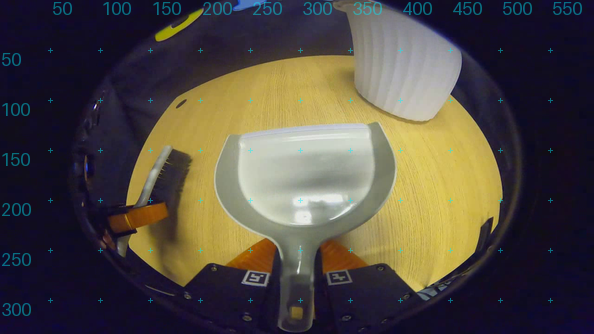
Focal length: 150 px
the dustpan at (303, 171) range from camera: 173 millimetres
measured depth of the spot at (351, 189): 157 millimetres
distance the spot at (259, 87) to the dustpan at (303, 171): 265 millimetres
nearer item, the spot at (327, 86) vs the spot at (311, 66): The spot at (327, 86)
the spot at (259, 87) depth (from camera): 284 millimetres
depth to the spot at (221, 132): 229 millimetres
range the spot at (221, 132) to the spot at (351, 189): 230 millimetres
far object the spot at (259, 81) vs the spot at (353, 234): The spot at (259, 81)
